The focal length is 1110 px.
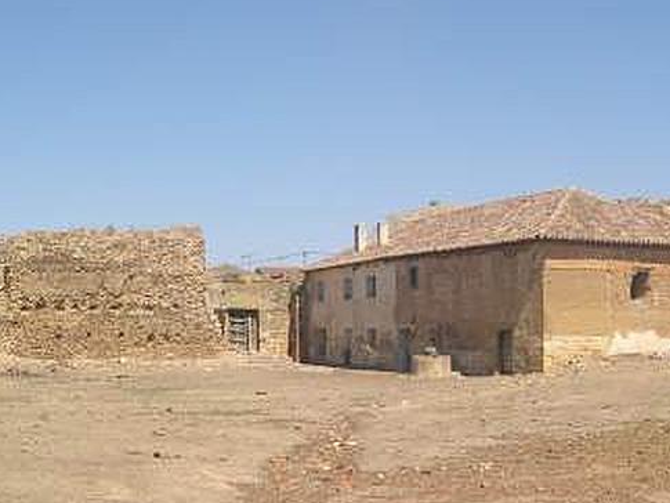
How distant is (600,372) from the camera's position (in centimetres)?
2615

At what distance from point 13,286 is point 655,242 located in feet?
58.0

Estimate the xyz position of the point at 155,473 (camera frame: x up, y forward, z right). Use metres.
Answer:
(-2.39, 11.97, -1.94)

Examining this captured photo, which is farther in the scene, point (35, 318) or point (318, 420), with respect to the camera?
point (35, 318)

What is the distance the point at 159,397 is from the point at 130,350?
9.85 m

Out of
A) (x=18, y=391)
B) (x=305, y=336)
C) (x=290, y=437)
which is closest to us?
(x=290, y=437)

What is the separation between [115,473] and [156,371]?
713 inches

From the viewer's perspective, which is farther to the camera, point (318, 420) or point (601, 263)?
point (601, 263)

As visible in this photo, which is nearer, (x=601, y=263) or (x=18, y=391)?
(x=18, y=391)

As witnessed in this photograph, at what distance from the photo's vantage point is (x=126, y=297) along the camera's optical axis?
31.5 meters

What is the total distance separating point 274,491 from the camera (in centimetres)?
1198

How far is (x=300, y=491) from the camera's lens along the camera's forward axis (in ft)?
39.3

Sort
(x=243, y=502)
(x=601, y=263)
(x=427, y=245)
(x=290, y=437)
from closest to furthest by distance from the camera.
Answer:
(x=243, y=502)
(x=290, y=437)
(x=601, y=263)
(x=427, y=245)

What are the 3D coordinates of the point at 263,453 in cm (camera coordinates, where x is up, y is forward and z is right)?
(-269, 1471, -95)

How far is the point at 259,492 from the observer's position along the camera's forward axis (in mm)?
11863

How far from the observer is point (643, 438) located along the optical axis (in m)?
14.8

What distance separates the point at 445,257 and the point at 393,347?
4.52 metres

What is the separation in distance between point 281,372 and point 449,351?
5.02m

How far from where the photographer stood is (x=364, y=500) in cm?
1127

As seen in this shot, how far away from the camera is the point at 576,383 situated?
23674 mm

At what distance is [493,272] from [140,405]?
13.5 m

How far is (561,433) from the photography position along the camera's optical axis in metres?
15.9

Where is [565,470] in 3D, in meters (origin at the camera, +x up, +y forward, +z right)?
(-2.54, 12.73, 2.68)
